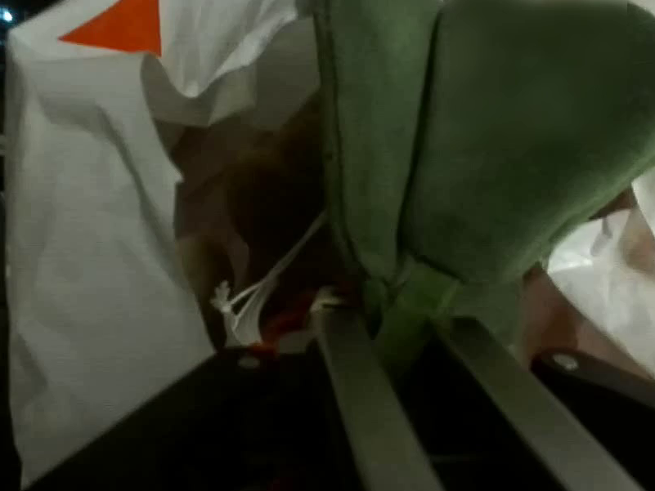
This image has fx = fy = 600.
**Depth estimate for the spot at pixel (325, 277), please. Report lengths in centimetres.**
17.5 cm.

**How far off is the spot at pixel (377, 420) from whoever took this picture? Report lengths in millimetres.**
96 mm.

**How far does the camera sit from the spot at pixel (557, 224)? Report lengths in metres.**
0.133 m.

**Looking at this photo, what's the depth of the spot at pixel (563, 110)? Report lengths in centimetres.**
13.5 cm.

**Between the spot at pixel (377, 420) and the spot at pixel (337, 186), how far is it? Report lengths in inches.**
2.2 in.

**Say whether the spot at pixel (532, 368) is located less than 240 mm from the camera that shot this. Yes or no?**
Yes.

